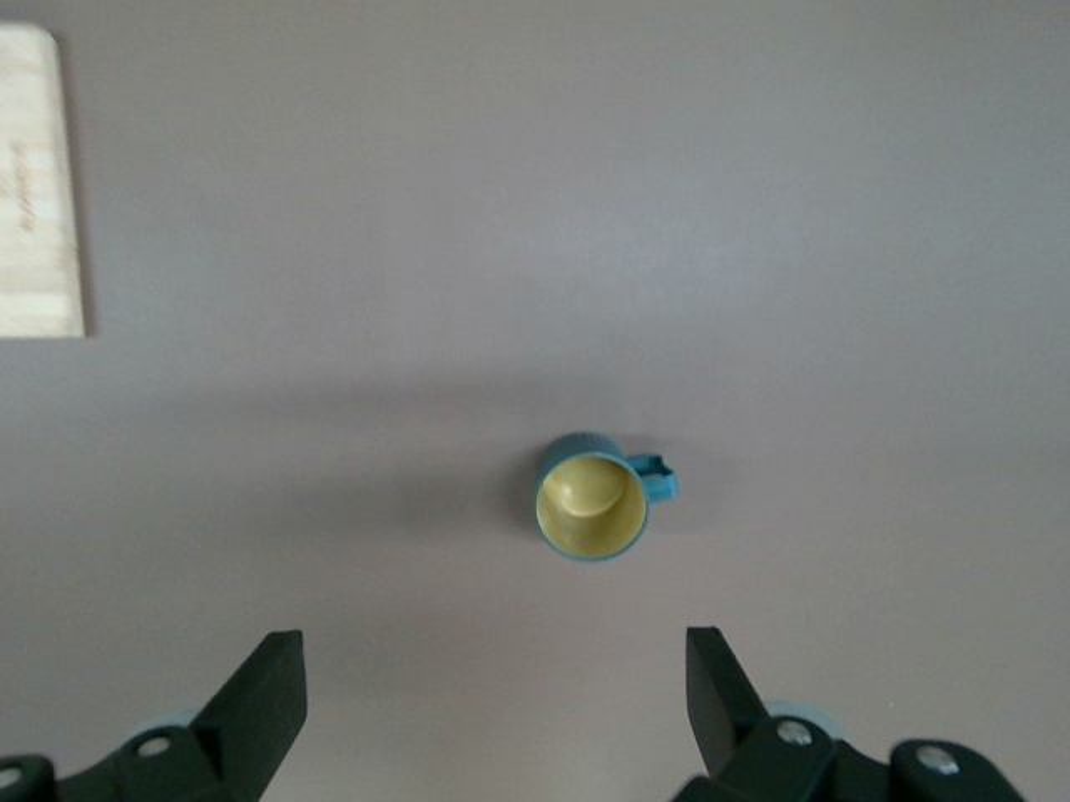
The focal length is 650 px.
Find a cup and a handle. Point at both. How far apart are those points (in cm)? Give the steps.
Cup: pixel (596, 493), depth: about 55.0 cm
Handle: pixel (662, 485), depth: about 47.4 cm
Gap in the image plane: about 4.5 cm
Depth gap = 55.0 - 47.4 = 7.6 cm
Total distance = sqrt(gap in the image plane^2 + depth gap^2) = sqrt(4.5^2 + 7.6^2) = 8.8 cm
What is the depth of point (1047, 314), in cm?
53.3
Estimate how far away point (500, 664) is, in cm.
58.2
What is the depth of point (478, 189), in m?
0.526
